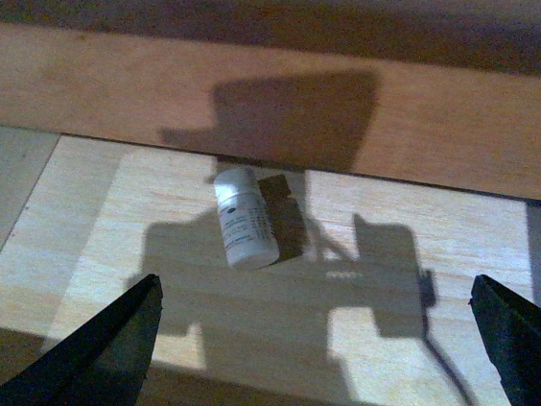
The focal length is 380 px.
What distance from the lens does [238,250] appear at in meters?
0.209

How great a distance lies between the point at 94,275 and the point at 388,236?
0.629 feet

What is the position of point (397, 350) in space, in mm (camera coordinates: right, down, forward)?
(72, 84, 214)

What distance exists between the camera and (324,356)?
0.216 metres

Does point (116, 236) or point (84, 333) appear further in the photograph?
point (116, 236)

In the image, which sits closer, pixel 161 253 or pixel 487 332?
pixel 487 332

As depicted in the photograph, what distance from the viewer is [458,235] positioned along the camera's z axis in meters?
0.238

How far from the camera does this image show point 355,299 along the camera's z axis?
8.97 inches

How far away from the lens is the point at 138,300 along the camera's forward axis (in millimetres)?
89

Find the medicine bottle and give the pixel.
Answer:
(243, 221)

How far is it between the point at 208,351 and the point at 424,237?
150 millimetres

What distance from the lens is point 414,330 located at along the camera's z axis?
0.713ft

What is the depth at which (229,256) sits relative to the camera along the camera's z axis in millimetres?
213

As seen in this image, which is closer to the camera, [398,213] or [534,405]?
[534,405]

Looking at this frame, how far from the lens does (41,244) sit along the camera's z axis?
262 mm

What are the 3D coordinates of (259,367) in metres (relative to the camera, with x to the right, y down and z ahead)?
(-0.006, 0.094, 0.218)

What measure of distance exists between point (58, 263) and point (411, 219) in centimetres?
23.5

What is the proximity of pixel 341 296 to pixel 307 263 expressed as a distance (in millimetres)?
29
